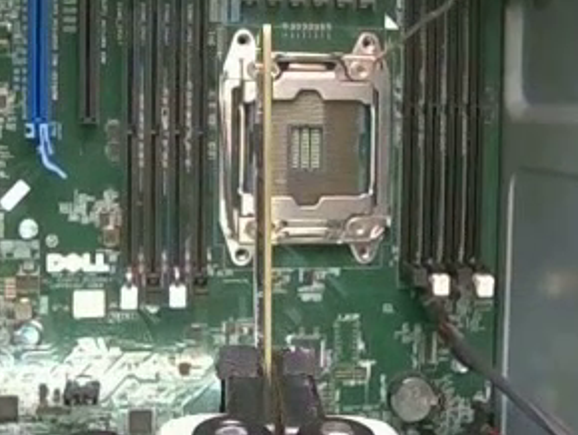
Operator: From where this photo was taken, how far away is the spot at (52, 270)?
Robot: ~33.7 centimetres.
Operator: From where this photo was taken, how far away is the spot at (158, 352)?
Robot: ~35.2 centimetres.
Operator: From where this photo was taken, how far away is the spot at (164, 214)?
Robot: ~34.1 centimetres.
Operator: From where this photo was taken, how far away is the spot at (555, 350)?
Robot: ~33.8 centimetres.
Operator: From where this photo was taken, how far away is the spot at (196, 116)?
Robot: ~33.9 centimetres.
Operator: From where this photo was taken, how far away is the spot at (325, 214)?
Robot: ~35.3 centimetres.
